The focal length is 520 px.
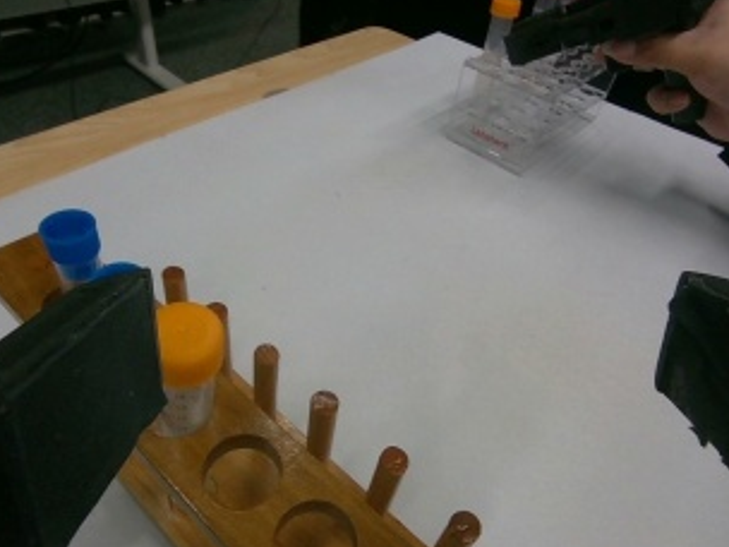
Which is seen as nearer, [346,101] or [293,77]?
[346,101]

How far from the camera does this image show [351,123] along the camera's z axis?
0.472 metres

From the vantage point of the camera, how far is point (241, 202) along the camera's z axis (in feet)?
1.228

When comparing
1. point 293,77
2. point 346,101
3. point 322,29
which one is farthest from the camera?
point 322,29

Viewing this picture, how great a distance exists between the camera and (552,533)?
0.233 metres

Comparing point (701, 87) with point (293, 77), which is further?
point (293, 77)

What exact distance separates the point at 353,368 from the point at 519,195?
0.222 meters

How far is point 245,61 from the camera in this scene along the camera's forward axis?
1.917 meters

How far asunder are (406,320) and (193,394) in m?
0.185

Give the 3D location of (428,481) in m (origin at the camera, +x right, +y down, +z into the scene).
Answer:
(0.030, 0.097, 0.244)

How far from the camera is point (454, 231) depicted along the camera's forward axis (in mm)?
379

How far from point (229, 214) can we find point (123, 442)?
11.76 inches

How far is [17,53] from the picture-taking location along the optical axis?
5.735 feet

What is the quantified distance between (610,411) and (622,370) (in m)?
0.032

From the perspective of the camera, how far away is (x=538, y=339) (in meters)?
0.315

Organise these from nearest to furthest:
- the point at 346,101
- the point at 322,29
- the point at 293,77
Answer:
the point at 346,101 < the point at 293,77 < the point at 322,29

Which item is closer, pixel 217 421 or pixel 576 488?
pixel 217 421

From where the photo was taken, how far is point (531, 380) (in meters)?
0.292

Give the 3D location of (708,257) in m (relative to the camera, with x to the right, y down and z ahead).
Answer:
(0.258, -0.012, 0.391)

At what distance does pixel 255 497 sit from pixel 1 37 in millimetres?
2262

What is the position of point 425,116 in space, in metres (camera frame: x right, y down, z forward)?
(0.058, -0.150, 0.498)

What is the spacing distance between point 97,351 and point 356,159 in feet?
1.235

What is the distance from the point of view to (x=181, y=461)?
15.0 cm
